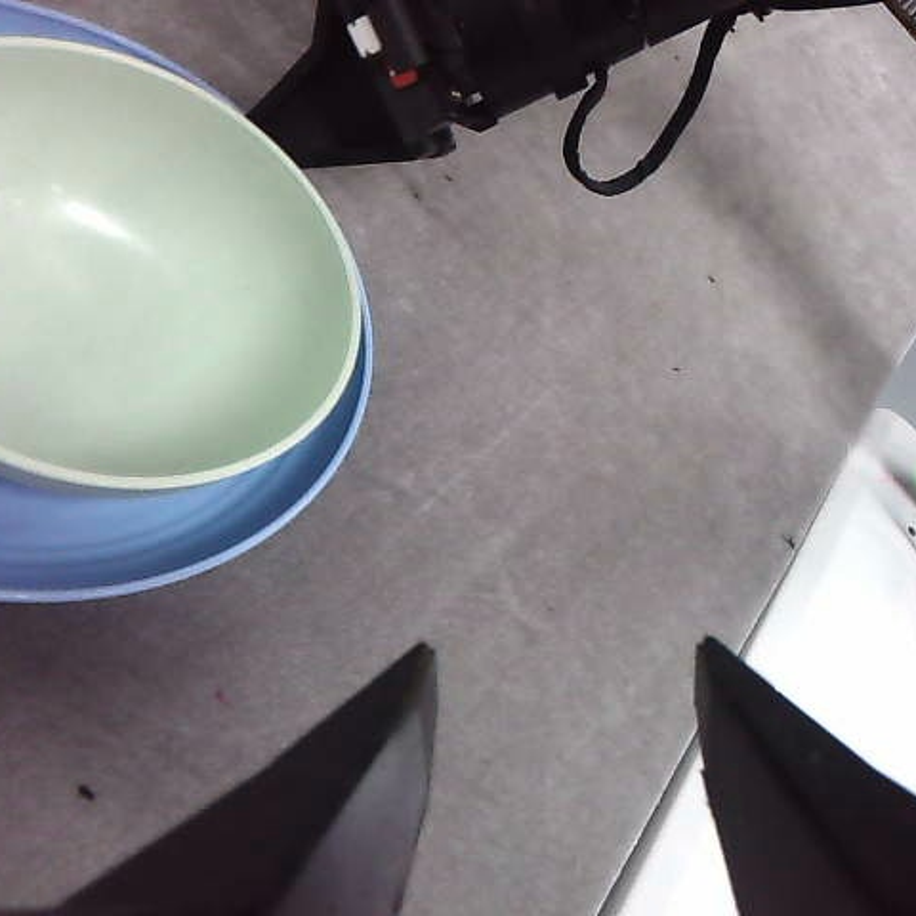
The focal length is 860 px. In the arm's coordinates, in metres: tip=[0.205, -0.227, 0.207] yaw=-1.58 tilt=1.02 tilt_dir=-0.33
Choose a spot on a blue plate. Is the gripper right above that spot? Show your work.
Blue plate: pixel (23, 542)
Going straight down, the gripper lands at: (287, 866)
Offset right in the image ≈ -0.090 m
Offset up in the image ≈ 0.062 m
Image right, in the arm's axes = (cos(yaw), sin(yaw)) = (cos(-1.58), sin(-1.58)) = (-0.009, -1.000)
Image up, in the arm's axes = (-sin(yaw), cos(yaw)) = (1.000, -0.009)
Move = offset right * image right + offset up * image up = -0.090 * (-0.009, -1.000) + 0.062 * (1.000, -0.009) = (0.063, 0.089) m
Target = tip + move = (0.205, -0.227) + (0.063, 0.089) = (0.268, -0.138) m
Distance to move = sqrt(0.063^2 + 0.089^2) = 0.109 m
Lined up (within 0.02 m)? 0.109 >= 0.02, so no
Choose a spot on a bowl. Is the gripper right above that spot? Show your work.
Bowl: pixel (155, 287)
Going straight down, the gripper lands at: (287, 866)
Offset right in the image ≈ -0.081 m
Offset up in the image ≈ 0.160 m
Image right, in the arm's axes = (cos(yaw), sin(yaw)) = (cos(-1.58), sin(-1.58)) = (-0.009, -1.000)
Image up, in the arm's axes = (-sin(yaw), cos(yaw)) = (1.000, -0.009)
Move = offset right * image right + offset up * image up = -0.081 * (-0.009, -1.000) + 0.160 * (1.000, -0.009) = (0.161, 0.080) m
Target = tip + move = (0.205, -0.227) + (0.161, 0.080) = (0.366, -0.147) m
Distance to move = sqrt(0.161^2 + 0.080^2) = 0.180 m
Lined up (within 0.02 m)? 0.180 >= 0.02, so no
